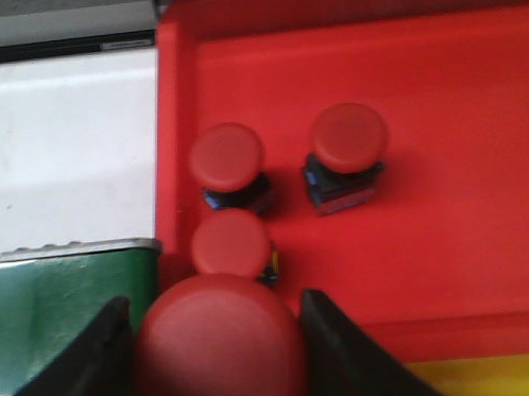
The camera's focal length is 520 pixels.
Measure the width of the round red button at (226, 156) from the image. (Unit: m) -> 0.037 meters
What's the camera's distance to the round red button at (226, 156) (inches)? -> 10.4 inches
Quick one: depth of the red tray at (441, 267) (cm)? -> 30.2 centimeters
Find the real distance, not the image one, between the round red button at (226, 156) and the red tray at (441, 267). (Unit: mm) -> 143 millimeters
